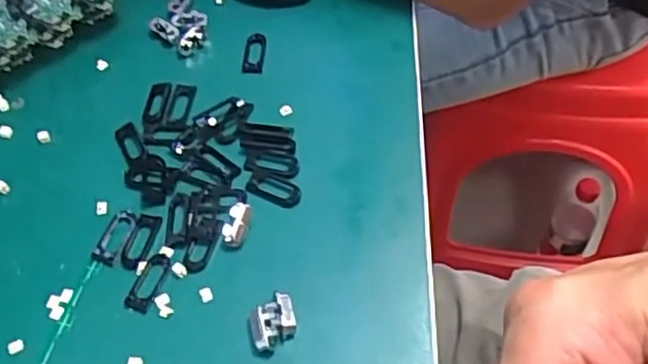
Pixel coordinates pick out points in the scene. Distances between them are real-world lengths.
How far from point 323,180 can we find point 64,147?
139mm

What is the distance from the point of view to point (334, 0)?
40.7 centimetres

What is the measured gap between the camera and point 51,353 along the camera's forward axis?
11.53 inches

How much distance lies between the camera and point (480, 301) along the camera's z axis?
48.7cm

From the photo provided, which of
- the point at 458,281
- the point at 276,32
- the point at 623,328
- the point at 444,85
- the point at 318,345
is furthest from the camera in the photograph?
the point at 444,85

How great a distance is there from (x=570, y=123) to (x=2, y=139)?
0.577 meters

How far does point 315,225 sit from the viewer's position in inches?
12.75

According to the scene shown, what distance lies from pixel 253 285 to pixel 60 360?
8.8 cm

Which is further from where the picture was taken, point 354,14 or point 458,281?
point 458,281

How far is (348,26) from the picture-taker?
0.398 metres

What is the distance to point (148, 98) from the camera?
0.372 metres

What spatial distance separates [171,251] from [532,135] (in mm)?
538

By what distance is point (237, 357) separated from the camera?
0.289 m

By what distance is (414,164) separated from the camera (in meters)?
0.340

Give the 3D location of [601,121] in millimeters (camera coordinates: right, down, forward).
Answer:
(299, -66, 728)

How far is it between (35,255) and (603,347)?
254 millimetres

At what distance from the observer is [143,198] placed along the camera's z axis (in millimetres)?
333

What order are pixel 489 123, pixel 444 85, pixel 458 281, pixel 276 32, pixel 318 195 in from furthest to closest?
pixel 489 123 > pixel 444 85 > pixel 458 281 > pixel 276 32 > pixel 318 195

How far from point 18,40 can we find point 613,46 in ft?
1.788

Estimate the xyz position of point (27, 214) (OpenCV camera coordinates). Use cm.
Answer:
(-14.7, 1.6, 33.4)

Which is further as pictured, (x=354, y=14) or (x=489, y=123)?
(x=489, y=123)

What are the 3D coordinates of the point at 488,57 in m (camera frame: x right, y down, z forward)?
(0.151, -0.115, 0.621)
